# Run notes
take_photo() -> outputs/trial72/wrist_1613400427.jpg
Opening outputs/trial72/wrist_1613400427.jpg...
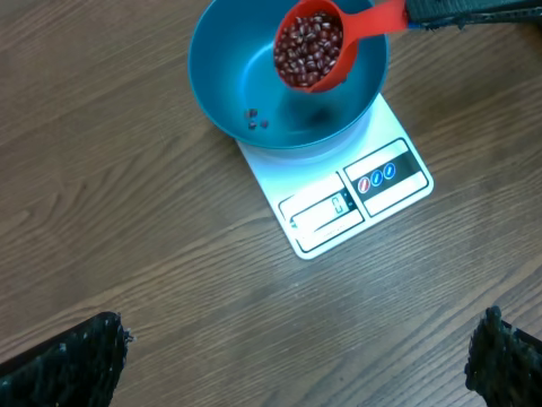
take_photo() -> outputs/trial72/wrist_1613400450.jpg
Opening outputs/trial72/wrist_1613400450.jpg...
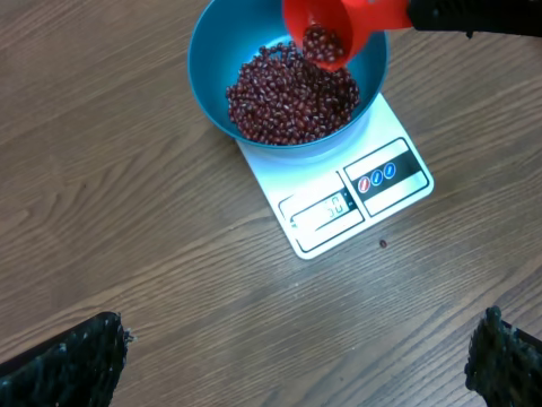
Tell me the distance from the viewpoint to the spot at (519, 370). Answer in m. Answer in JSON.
{"result_m": 0.072}
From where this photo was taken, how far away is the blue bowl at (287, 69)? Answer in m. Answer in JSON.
{"result_m": 0.356}
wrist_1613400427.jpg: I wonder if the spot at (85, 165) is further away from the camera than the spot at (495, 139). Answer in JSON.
{"result": true}
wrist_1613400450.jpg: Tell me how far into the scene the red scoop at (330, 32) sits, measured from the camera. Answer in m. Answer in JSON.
{"result_m": 0.244}
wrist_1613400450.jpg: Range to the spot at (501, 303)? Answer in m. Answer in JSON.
{"result_m": 0.328}
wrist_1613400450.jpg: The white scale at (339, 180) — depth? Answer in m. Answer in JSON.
{"result_m": 0.356}
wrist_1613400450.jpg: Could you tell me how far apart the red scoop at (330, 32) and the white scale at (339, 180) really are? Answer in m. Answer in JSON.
{"result_m": 0.148}
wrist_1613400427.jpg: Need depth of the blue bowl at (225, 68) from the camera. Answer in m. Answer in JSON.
{"result_m": 0.354}
